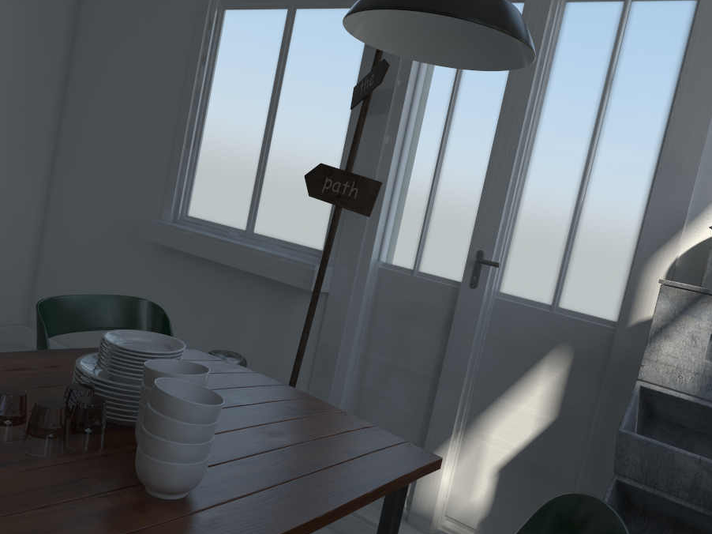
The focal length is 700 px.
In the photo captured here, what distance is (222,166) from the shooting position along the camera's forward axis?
4.33 meters

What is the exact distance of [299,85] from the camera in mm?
3987

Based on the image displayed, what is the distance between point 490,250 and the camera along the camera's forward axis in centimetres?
314

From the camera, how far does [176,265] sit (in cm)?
443

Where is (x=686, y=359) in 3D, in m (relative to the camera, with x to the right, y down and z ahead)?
(0.97, 0.27, 2.06)

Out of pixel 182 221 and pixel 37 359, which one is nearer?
pixel 37 359

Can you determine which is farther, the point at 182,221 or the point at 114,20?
the point at 114,20

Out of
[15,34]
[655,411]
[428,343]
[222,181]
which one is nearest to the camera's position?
[655,411]

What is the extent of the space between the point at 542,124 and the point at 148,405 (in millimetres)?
2343

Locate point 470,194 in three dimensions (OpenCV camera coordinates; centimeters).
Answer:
(54, -34, 330)

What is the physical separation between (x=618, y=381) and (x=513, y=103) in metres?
1.27

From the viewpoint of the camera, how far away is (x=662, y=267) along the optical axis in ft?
8.89

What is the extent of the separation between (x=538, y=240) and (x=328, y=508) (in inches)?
77.2

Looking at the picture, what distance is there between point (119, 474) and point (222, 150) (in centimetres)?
316

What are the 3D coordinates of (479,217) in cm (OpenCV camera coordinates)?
(56, -22, 318)

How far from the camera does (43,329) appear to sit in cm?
243

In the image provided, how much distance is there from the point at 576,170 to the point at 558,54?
0.52 metres

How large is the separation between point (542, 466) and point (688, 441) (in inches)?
33.8

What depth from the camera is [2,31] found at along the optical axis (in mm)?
4892

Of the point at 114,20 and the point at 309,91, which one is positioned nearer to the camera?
the point at 309,91

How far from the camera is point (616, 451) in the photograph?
83.5 inches

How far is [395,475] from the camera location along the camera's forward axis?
171cm

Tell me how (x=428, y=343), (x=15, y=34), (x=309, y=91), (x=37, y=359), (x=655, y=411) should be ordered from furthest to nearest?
(x=15, y=34)
(x=309, y=91)
(x=428, y=343)
(x=655, y=411)
(x=37, y=359)
